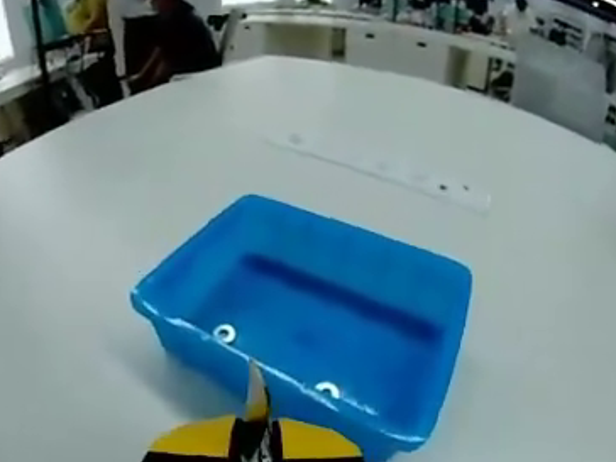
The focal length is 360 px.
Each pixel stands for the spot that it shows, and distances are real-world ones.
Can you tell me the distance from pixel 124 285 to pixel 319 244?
153mm

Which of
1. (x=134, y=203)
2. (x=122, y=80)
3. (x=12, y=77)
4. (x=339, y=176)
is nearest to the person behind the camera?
(x=134, y=203)

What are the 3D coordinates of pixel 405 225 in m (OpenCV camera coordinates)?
(0.091, -0.005, 0.326)

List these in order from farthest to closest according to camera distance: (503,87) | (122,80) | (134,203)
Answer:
(503,87) > (122,80) > (134,203)

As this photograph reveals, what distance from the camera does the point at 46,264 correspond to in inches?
10.30

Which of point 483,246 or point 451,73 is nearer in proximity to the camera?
point 483,246

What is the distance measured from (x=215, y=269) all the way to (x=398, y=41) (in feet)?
8.09

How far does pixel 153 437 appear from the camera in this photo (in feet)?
0.53

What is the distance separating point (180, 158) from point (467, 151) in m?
0.40

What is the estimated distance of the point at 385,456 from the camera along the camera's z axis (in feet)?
0.49

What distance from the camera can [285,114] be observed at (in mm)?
556

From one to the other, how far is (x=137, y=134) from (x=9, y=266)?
308 mm

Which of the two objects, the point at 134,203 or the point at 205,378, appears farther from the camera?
the point at 134,203

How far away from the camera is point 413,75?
2.25 metres

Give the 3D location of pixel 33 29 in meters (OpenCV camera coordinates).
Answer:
(-1.224, -0.976, 1.099)

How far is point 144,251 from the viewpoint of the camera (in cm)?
28.3

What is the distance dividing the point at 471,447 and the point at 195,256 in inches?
8.15

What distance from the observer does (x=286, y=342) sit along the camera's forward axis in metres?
0.22

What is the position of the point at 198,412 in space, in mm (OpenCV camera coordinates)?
(-59, 103, 177)

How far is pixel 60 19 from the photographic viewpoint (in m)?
1.11

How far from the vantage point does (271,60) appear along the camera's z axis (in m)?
0.95

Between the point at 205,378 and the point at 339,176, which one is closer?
the point at 205,378

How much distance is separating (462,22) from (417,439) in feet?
17.41
